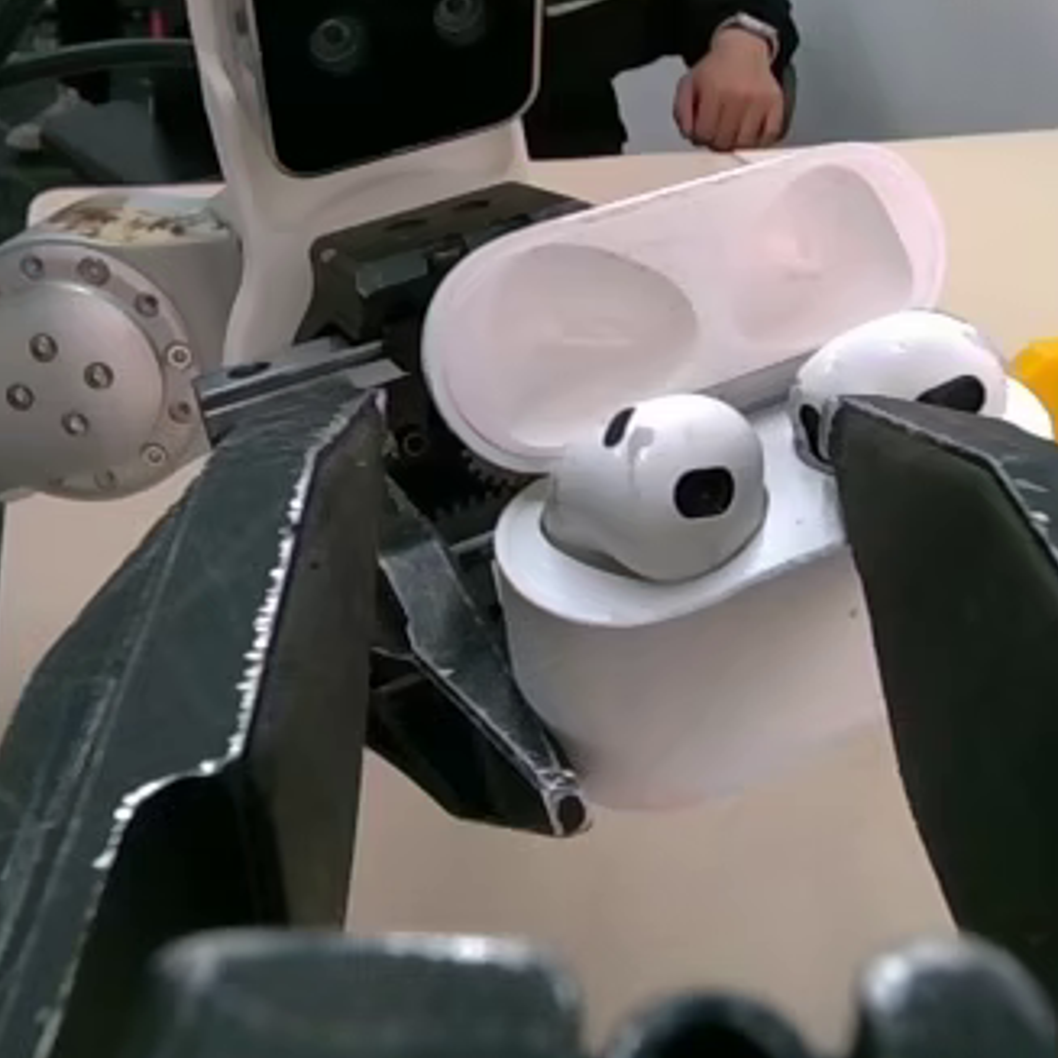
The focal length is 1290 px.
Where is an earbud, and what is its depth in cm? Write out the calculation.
Position in the image: (661, 499)
Edge pixels: (554, 488), (765, 488)
Size in pixels = 765 − 554 = 211 px
Actual size ≈ 1.8 cm
Distance = focal length × actual size ÷ size in pixels = 1290 × 1.8 ÷ 211 = 11.0 cm
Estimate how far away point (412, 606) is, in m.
0.134
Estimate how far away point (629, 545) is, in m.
0.109
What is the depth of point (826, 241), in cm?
12.2
